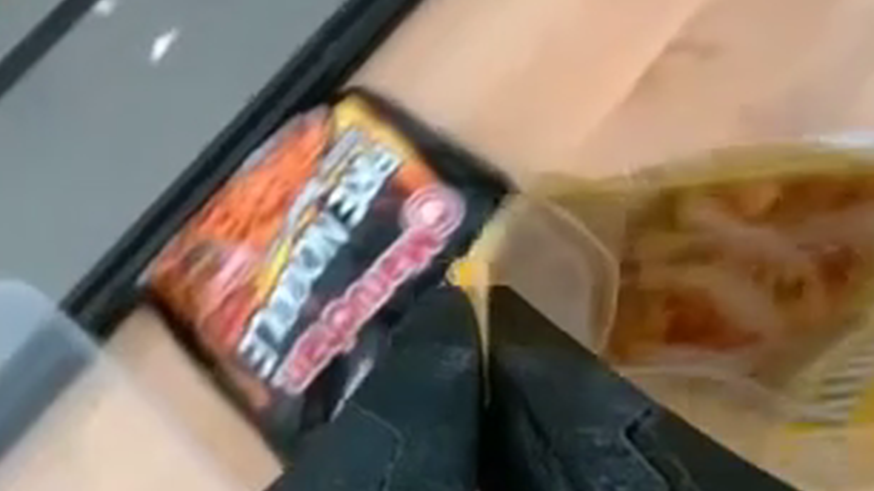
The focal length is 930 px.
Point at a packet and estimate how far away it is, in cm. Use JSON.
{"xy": [338, 226], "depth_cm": 37.0}
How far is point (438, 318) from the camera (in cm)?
9.3
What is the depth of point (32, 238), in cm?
152.0
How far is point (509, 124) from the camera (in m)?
0.412
